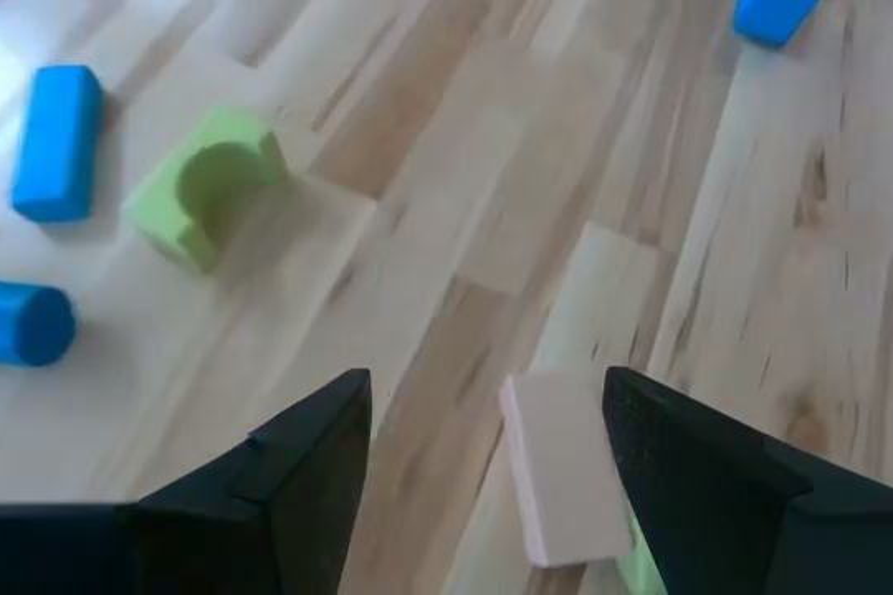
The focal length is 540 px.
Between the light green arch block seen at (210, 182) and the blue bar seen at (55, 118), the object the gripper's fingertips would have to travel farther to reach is the blue bar.
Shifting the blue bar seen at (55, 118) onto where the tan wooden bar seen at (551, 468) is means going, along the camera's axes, 20.8 centimeters to the right, 13.6 centimeters down and 6.2 centimeters back.
